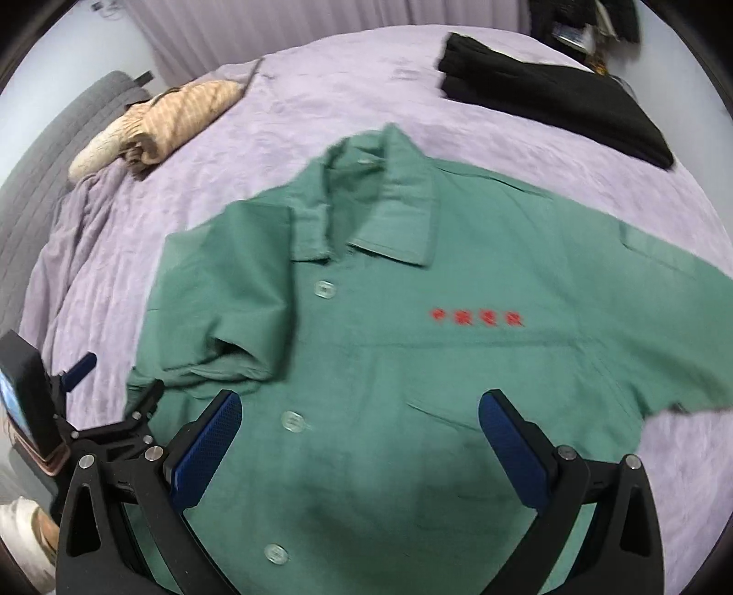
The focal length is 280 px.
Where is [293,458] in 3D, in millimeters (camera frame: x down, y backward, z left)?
(108, -186, 51)

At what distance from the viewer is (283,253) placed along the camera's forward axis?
249mm

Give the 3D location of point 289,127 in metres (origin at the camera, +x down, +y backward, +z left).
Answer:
(-0.292, -0.370, 0.115)

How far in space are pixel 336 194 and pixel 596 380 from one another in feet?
0.968

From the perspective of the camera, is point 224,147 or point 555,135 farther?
point 224,147

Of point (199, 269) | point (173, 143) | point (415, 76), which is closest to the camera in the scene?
point (199, 269)

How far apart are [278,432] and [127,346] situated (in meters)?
0.264

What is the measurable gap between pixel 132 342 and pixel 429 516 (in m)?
0.379

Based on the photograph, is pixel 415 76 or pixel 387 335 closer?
pixel 387 335

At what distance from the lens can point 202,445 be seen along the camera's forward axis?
0.073m

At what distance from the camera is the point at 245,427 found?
0.202m

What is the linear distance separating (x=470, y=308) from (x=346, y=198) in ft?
0.541

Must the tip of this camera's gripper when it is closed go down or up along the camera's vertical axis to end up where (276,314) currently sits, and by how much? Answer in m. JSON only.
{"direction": "up", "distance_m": 0.035}

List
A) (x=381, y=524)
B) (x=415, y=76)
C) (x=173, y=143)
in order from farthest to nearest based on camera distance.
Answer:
(x=173, y=143), (x=415, y=76), (x=381, y=524)

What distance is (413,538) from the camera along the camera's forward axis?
14.7 centimetres

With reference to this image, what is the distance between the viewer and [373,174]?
276 mm

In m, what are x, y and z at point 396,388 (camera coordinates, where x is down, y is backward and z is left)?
(0.054, -0.196, -0.025)

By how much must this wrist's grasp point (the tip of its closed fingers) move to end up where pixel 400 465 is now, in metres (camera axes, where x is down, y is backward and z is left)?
(0.068, -0.042, -0.025)

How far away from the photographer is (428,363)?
0.199 meters

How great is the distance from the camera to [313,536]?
15.7 cm

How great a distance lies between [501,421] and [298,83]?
2.273ft

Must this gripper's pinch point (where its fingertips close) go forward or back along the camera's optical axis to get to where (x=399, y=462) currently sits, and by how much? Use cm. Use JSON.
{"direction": "forward", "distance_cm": 4.4}

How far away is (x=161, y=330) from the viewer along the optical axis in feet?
0.818

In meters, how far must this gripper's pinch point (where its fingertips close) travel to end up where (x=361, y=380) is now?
0.076

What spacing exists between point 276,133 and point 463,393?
433 millimetres

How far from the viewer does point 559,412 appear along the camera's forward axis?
157 mm

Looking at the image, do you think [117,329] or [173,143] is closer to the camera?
[117,329]
